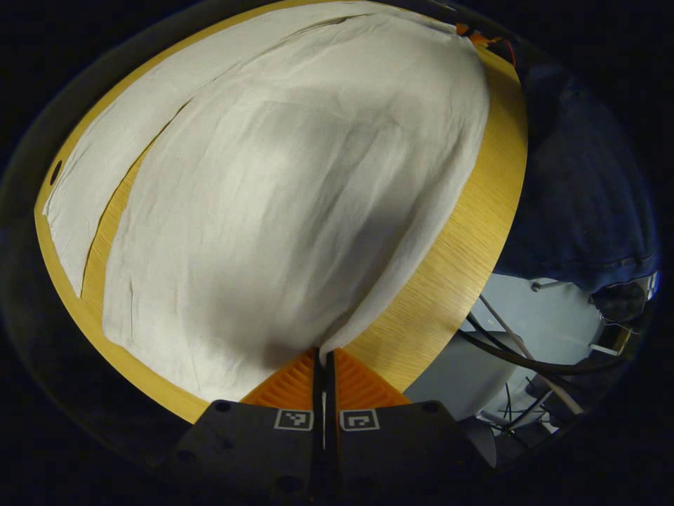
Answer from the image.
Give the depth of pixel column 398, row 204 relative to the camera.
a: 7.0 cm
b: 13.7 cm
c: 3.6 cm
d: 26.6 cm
b
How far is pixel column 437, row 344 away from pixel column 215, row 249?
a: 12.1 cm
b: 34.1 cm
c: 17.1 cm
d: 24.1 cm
c
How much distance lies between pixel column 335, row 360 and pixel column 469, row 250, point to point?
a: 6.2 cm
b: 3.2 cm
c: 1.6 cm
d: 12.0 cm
d
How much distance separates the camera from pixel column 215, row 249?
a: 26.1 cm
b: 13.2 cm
b
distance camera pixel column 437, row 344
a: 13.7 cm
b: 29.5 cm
a
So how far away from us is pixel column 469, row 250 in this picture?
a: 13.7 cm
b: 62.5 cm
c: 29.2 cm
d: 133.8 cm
a
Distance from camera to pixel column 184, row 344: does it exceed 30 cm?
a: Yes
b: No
b
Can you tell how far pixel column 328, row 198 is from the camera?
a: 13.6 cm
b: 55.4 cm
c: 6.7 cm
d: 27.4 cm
a
